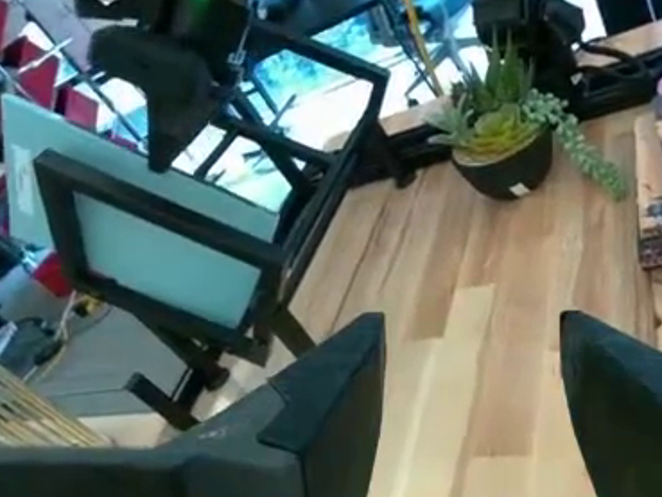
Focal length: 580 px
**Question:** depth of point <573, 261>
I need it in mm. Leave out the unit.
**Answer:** 469

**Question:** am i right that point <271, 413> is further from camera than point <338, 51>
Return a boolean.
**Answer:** false

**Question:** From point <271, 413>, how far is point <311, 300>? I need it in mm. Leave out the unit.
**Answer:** 575

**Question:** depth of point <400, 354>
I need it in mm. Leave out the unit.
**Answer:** 503

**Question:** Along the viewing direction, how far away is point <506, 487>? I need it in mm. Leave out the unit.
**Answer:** 357

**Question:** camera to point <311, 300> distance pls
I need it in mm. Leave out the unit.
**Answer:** 643

